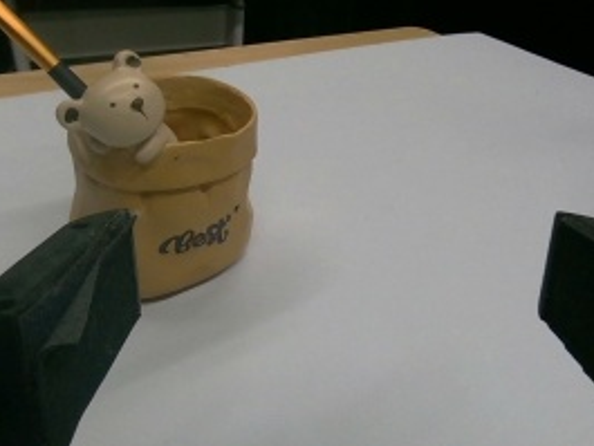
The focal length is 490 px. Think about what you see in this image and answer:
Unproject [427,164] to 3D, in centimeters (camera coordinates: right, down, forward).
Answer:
(9.2, -4.2, 34.6)

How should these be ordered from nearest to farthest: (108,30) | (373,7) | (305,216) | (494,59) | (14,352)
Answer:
1. (14,352)
2. (305,216)
3. (494,59)
4. (373,7)
5. (108,30)

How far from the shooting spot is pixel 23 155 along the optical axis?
11.73 inches

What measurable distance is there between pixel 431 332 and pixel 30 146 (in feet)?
0.868

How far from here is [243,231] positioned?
0.231 metres

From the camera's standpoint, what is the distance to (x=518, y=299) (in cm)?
24.7

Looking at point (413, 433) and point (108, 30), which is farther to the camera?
point (108, 30)

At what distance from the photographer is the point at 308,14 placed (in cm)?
216.3

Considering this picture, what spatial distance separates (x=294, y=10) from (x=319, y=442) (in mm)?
2177

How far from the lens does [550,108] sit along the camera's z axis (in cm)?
46.1

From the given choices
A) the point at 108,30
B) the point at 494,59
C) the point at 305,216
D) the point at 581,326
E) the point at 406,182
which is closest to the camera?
the point at 581,326

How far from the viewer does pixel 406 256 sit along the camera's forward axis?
26.3cm

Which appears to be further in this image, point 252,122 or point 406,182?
point 406,182

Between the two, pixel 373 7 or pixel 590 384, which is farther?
pixel 373 7

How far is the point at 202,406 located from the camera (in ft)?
0.592

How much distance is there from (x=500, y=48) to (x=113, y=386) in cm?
61.6

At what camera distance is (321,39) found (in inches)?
24.51

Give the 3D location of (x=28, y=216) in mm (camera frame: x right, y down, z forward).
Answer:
(-142, -4, 254)

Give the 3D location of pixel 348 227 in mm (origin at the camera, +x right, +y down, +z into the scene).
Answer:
(29, 2, 277)

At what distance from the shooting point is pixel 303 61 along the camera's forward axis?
48.9cm

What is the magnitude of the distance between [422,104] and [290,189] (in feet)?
0.645

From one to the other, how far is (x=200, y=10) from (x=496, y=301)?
1.766 metres

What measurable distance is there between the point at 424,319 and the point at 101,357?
0.575 feet
